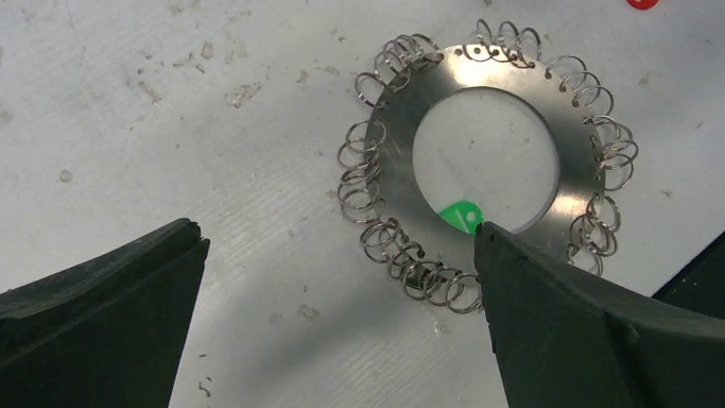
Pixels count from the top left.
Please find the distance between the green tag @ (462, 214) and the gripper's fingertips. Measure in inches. 4.9 inches
